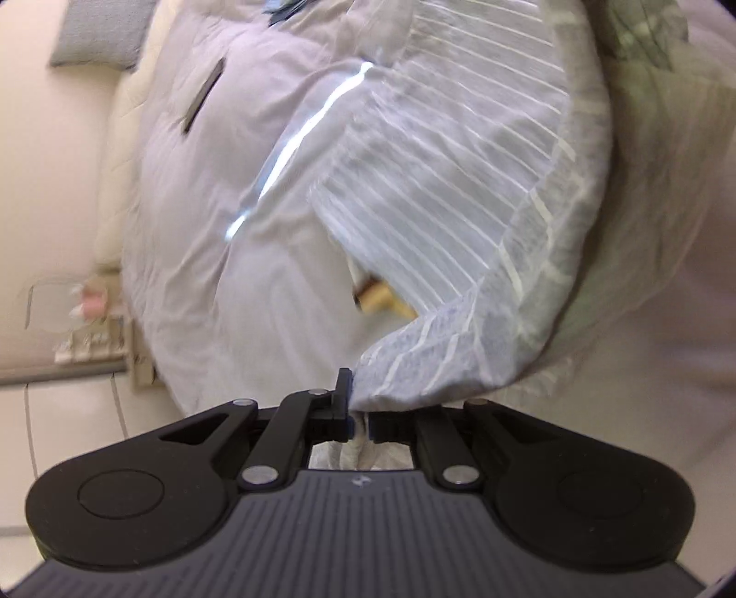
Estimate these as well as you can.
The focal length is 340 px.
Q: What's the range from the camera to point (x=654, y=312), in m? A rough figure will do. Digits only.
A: 0.16
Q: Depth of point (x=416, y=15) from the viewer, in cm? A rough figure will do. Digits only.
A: 27
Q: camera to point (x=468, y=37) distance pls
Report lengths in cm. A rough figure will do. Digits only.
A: 24
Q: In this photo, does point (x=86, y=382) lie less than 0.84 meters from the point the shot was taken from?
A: No
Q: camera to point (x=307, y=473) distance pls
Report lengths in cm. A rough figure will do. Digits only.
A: 6
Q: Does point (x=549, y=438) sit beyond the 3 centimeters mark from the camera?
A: Yes
